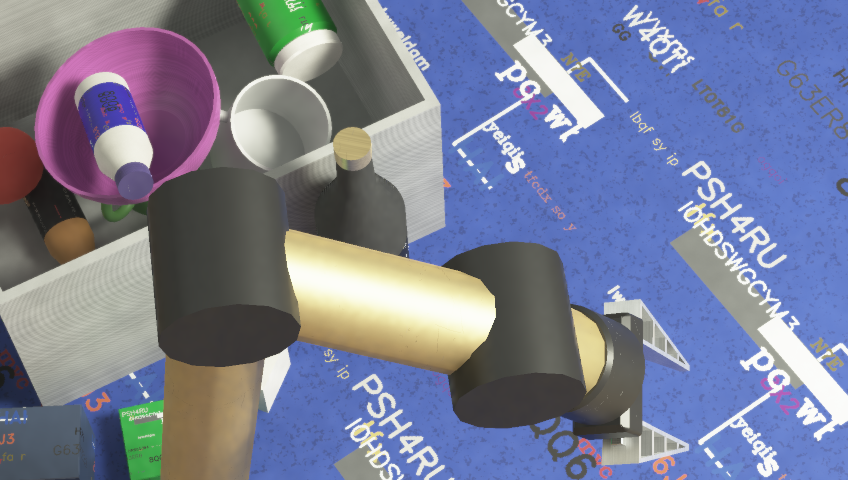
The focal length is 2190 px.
- Report the depth value at the bowl seen at (160, 101). Roughly is fine.
- 1.9 m
- the depth at the bottle seen at (116, 133)? Roughly is fine.
- 1.8 m
- Let me know the depth of the jar seen at (294, 35). Roughly is fine.
- 1.9 m
- what is distance of the mug seen at (271, 125) to the camera
Roughly is fine.
- 2.0 m
- Between the bottle seen at (116, 133) and the mug seen at (271, 125), what's the distance? Roughly is fine.
- 0.2 m
